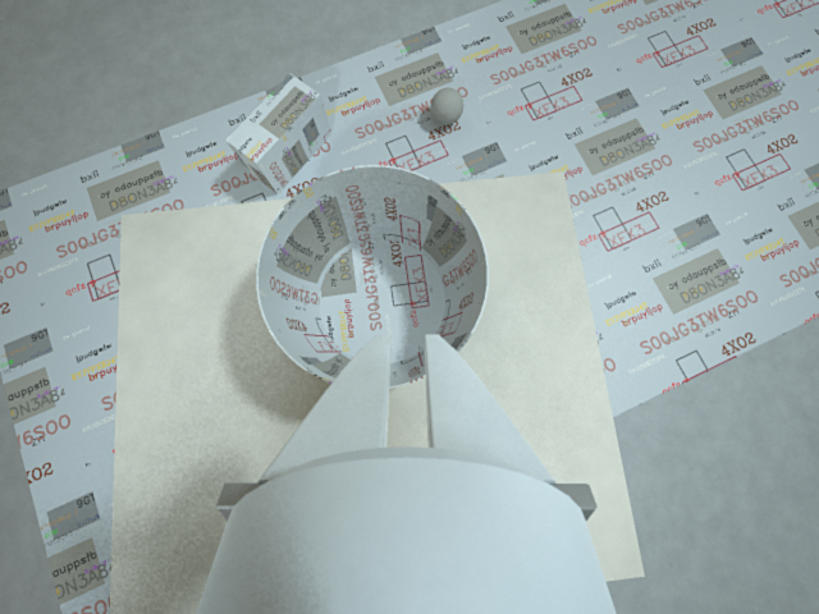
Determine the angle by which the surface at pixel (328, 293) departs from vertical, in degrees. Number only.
90
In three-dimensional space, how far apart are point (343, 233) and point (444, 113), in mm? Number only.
188
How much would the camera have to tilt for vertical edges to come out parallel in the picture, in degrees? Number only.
80
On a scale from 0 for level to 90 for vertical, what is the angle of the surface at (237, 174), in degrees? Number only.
0
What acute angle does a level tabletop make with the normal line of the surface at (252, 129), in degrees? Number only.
90
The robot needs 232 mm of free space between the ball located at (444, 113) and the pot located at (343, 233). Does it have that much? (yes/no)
no
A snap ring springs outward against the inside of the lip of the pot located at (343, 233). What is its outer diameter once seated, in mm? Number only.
187
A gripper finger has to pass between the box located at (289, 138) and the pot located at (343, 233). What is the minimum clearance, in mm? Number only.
90
